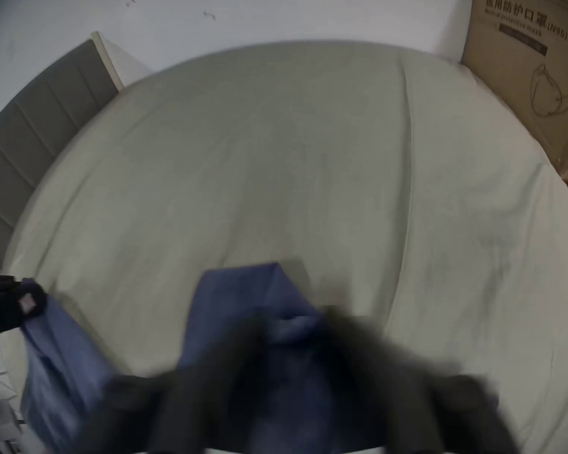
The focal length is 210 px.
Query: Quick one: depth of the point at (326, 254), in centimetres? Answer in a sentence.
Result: From the viewpoint of this photo, the point at (326, 254) is 14.5 cm away.
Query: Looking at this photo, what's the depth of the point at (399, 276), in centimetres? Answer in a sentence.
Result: The point at (399, 276) is at a depth of 12.7 cm.
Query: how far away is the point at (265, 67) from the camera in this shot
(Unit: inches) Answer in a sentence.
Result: The point at (265, 67) has a depth from the camera of 14.1 in.
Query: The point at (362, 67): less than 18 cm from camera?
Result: No
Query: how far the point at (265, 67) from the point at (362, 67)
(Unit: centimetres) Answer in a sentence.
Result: The Euclidean distance from the point at (265, 67) to the point at (362, 67) measures 19.6 cm.
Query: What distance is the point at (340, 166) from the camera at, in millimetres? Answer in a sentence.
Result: The point at (340, 166) lies at roughly 184 mm from the camera.
